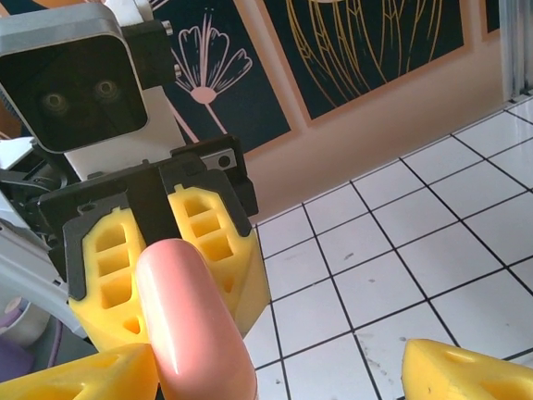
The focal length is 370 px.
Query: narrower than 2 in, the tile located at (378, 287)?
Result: No.
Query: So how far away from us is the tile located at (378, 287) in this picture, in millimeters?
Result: I'd say 496 mm.
